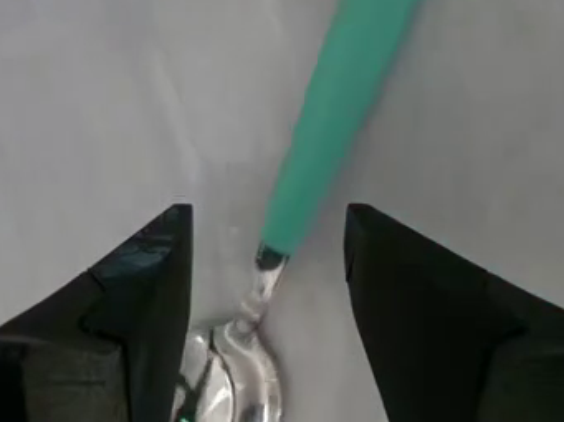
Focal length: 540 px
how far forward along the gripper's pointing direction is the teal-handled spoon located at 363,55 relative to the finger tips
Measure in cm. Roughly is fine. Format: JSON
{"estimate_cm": 4}

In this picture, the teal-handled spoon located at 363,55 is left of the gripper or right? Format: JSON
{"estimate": "right"}

